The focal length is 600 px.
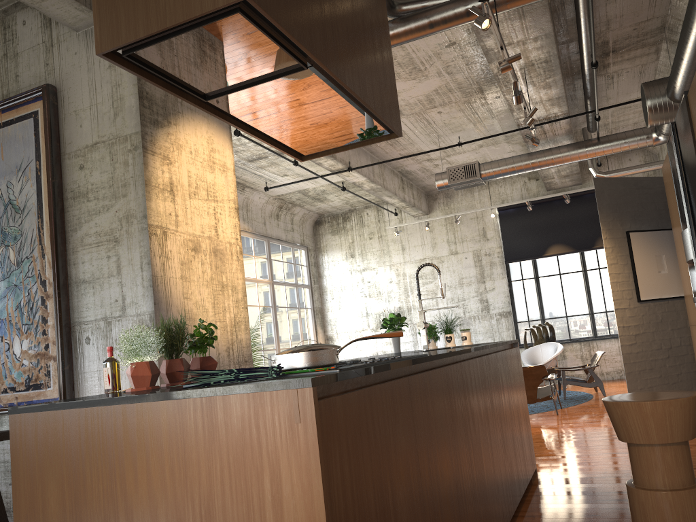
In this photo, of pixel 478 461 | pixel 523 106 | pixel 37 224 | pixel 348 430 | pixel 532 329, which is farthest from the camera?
pixel 532 329

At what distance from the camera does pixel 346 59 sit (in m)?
2.76

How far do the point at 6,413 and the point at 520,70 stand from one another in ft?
23.3

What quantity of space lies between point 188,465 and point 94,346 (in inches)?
161

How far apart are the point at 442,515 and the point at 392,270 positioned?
44.8ft

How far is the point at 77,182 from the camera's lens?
5.74 m

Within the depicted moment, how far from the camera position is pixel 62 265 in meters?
5.66

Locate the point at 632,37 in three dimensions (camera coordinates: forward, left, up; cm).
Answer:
(851, -402, 344)

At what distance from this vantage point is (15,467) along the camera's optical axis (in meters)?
2.16

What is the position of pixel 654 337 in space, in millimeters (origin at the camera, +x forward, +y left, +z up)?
(7443, -3792, -705)

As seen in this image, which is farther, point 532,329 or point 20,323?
point 532,329

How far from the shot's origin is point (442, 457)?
2821 millimetres

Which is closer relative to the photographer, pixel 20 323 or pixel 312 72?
pixel 312 72

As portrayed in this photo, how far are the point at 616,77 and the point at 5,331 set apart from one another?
950 centimetres

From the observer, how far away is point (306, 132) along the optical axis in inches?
129

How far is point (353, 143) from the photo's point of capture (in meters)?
3.57

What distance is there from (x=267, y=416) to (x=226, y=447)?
0.17m

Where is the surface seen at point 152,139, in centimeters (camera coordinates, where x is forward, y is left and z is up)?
(560, 182, 131)

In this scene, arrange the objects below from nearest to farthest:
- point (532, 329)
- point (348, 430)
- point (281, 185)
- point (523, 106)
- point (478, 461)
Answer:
point (348, 430)
point (478, 461)
point (523, 106)
point (281, 185)
point (532, 329)

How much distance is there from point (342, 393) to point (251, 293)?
39.5 feet

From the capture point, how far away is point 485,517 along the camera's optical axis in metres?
3.43

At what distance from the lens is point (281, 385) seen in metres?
1.76

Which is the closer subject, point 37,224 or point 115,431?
point 115,431
